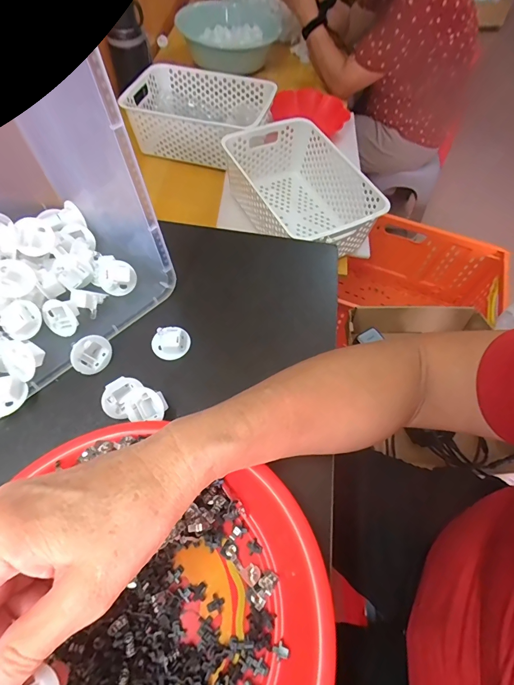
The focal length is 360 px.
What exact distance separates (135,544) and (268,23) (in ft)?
4.834

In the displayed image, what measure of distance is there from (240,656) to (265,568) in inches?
1.86

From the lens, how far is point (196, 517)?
0.245m

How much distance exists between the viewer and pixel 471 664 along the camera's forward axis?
0.903 feet

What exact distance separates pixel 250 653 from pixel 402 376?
0.204 meters

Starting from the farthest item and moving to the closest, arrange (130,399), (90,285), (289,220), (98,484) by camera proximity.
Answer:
(289,220)
(90,285)
(130,399)
(98,484)

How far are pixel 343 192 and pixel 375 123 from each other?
0.569m

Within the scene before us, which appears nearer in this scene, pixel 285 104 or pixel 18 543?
pixel 18 543

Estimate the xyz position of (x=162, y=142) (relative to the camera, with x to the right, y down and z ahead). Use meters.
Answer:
(-0.217, -0.457, 0.816)

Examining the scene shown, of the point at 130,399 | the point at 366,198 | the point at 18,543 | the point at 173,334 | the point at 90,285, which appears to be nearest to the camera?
the point at 18,543

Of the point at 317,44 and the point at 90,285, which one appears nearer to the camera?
the point at 90,285

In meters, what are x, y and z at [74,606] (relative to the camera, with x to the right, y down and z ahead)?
(-0.076, 0.110, 0.149)

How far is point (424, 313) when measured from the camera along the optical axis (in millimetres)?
751

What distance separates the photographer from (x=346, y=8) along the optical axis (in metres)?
1.126

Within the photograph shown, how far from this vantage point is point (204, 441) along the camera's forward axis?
19.0 centimetres

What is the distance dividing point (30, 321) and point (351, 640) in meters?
0.487

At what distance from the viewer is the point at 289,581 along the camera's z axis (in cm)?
24.4

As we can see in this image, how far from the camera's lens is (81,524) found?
0.508 ft

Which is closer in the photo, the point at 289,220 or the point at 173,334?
the point at 173,334

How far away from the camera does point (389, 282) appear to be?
53.06 inches

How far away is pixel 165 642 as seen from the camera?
21.2 cm

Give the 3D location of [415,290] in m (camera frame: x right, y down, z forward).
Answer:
(0.584, -0.192, 1.322)

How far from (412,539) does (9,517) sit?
1.402ft
